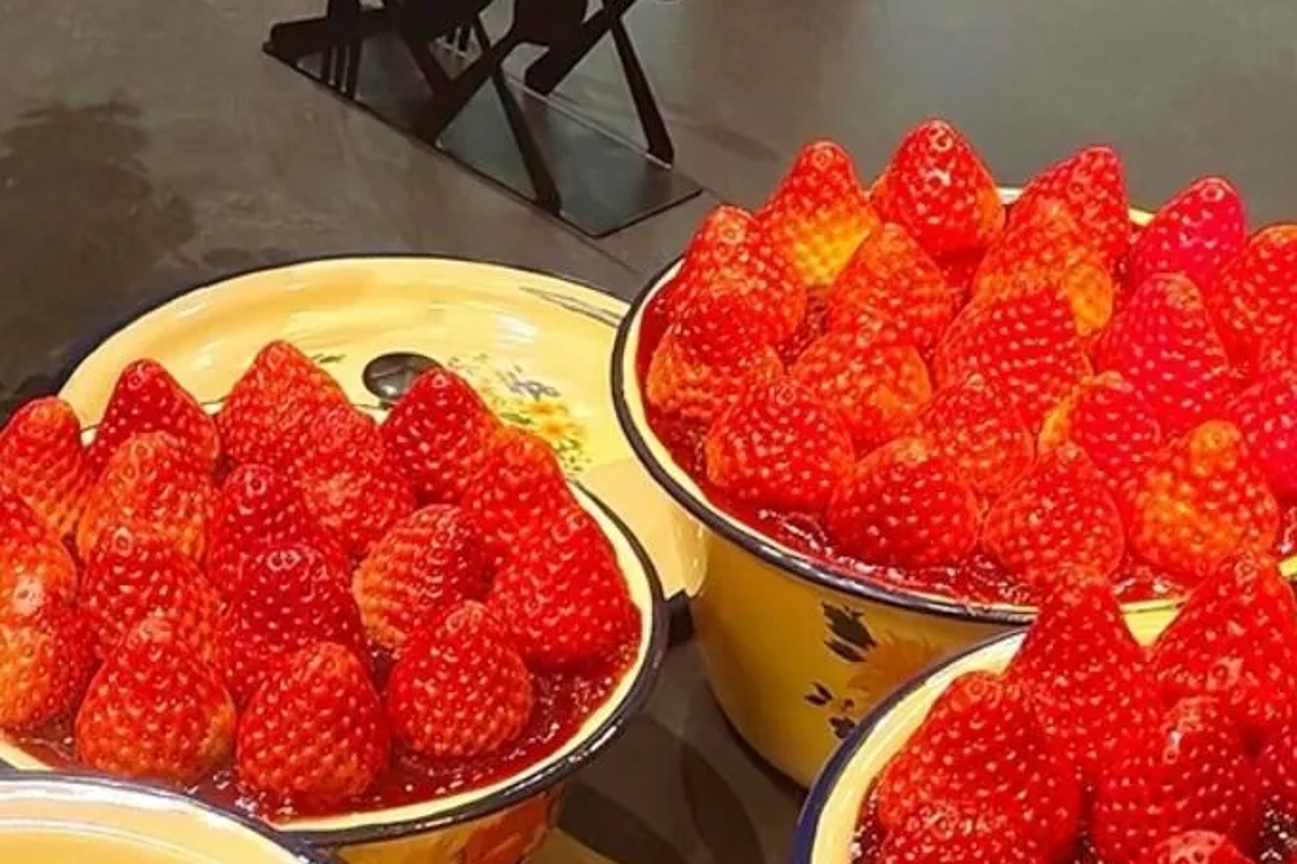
What's the z-distance of the enamel plate at column 405, row 336 from the camera in metres? Roughly is fine. Format: JSON -> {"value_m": 0.95}
